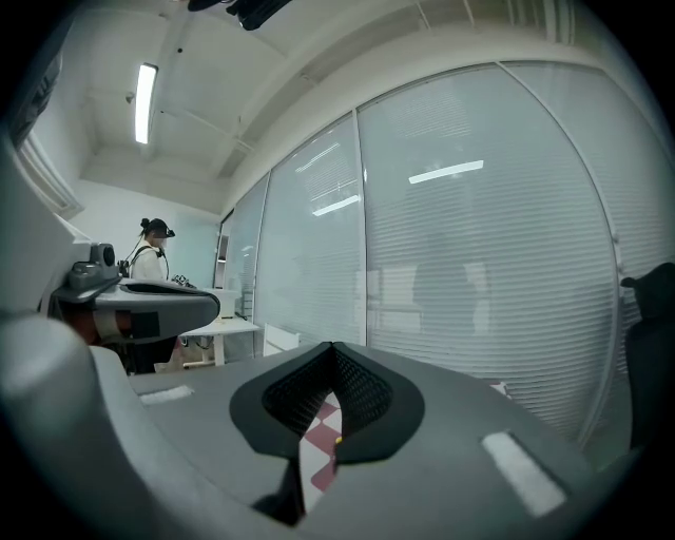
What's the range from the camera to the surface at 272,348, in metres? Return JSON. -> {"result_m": 0.840}
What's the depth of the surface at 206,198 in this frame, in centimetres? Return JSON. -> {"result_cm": 233.9}
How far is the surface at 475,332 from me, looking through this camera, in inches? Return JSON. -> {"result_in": 16.1}
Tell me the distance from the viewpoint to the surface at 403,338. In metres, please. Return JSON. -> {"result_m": 0.554}
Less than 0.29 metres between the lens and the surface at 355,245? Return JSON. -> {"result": false}
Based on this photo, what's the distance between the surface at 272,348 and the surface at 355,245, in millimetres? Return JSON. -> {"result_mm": 755}
